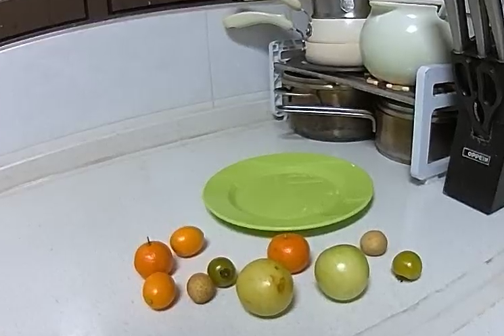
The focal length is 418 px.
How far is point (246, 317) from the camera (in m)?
0.36
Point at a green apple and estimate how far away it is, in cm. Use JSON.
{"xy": [342, 271], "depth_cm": 35.2}
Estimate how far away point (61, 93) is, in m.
0.63
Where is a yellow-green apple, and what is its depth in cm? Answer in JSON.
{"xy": [266, 286], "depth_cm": 33.9}
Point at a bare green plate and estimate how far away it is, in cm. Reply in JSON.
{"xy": [287, 193], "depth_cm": 55.8}
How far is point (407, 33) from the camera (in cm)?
51.0
